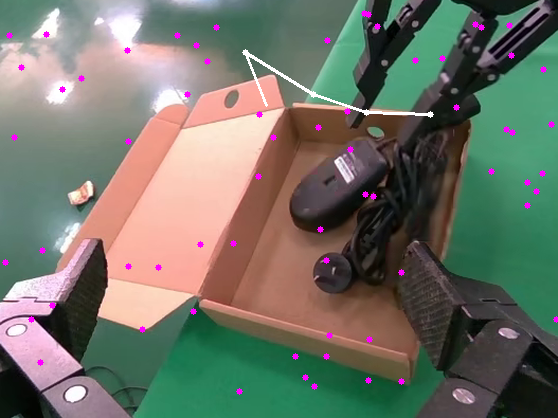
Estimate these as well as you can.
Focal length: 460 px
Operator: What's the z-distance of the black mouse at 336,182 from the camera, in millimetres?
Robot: It's about 430 millimetres away.
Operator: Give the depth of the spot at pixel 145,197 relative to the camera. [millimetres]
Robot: I'd estimate 523 millimetres.
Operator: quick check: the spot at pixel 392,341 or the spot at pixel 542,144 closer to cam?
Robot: The spot at pixel 392,341, it seems.
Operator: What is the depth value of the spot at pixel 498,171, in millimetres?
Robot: About 462 millimetres.
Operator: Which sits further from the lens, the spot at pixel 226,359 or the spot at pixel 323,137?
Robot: The farther one is the spot at pixel 323,137.
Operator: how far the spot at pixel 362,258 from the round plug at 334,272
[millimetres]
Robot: The distance is about 28 millimetres.
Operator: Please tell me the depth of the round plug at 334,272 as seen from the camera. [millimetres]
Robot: Around 406 millimetres.
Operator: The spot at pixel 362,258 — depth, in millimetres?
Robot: Estimated at 412 millimetres.
